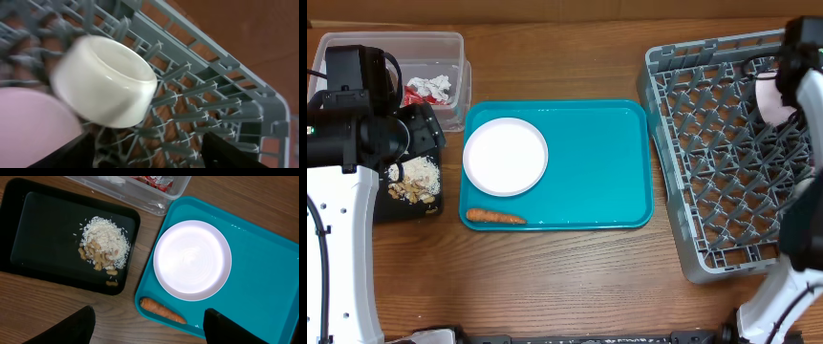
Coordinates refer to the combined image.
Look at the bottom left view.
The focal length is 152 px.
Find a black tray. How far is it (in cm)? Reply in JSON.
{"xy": [28, 227], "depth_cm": 33.4}
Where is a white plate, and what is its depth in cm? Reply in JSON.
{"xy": [192, 260], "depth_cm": 36.8}
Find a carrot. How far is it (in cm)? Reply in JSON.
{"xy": [162, 310], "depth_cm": 34.4}
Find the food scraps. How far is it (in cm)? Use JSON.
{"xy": [104, 250], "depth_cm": 33.8}
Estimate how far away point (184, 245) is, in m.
0.365
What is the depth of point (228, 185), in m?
0.379
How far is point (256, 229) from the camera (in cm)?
37.8
